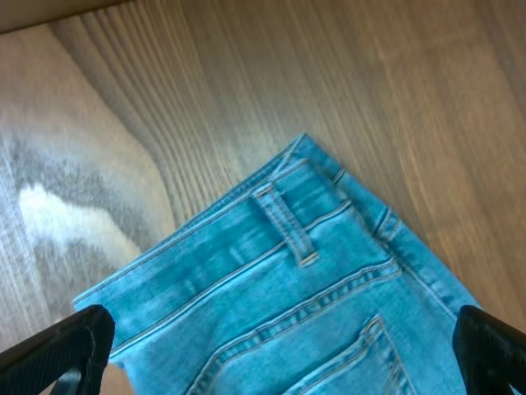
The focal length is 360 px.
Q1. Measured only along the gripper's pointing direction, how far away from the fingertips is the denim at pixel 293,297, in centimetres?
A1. About 12.7 cm.

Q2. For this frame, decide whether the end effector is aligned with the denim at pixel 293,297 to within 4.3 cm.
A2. No.

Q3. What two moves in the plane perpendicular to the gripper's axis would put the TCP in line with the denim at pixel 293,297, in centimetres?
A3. Right by 0.6 cm, down by 10.4 cm.

